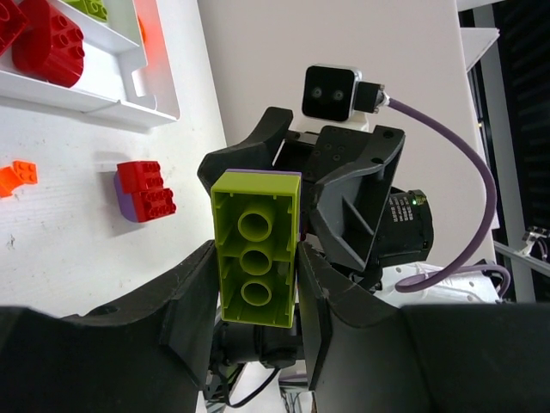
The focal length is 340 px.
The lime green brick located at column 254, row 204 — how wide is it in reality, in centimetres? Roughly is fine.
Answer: 3 cm
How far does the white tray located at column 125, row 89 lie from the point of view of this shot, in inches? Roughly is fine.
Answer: 16 in
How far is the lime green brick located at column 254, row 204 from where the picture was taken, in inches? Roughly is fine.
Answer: 5 in
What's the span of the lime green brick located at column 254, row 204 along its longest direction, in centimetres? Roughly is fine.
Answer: 7 cm
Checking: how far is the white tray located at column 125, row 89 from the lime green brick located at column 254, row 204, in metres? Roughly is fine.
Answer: 0.35 m
